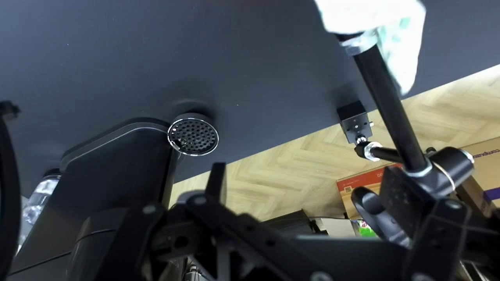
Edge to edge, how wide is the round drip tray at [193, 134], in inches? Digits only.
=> 3.5
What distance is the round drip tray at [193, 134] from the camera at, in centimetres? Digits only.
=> 51.2
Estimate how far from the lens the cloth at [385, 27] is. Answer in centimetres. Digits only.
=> 21.5
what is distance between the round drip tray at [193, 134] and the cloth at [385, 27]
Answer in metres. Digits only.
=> 0.367
